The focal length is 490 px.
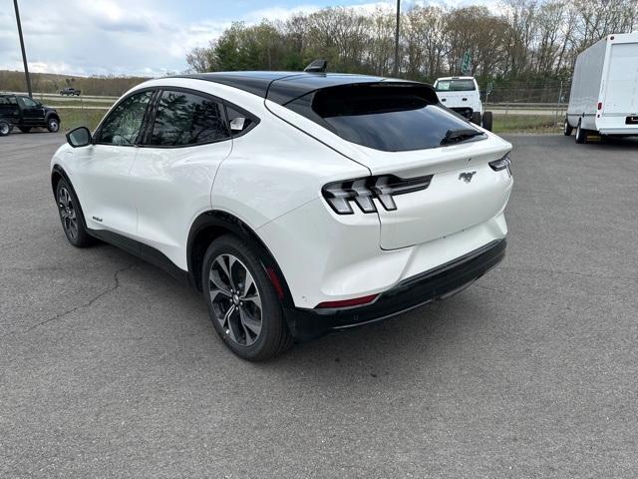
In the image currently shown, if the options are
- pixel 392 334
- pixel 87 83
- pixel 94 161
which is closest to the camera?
pixel 392 334

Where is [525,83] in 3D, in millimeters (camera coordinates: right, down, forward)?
(18165, -13700, 43281)

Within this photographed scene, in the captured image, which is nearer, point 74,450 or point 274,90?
point 74,450

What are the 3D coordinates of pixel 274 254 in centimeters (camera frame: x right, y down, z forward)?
(-23, 8, 260)

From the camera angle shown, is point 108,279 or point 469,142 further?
point 108,279

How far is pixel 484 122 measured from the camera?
702cm

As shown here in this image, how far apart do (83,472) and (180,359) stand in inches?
38.6

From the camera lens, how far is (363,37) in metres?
61.0

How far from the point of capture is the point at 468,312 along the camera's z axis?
12.2 ft

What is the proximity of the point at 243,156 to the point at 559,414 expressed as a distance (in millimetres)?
2177

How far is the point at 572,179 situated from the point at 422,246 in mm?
7936

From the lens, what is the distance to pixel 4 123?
21.2 m

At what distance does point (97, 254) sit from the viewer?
198 inches

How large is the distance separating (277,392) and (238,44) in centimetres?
6684

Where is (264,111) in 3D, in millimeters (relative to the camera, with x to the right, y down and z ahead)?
(-310, -730, 2809)

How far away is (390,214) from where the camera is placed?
2.44 metres

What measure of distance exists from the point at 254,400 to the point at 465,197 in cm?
165

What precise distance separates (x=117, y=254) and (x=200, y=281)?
6.88 feet

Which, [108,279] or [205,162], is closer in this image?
[205,162]

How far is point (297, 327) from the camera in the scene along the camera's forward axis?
8.59 ft

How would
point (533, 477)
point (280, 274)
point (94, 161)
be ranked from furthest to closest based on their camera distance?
point (94, 161), point (280, 274), point (533, 477)

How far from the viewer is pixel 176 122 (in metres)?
3.41

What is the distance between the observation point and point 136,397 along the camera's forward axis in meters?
2.73
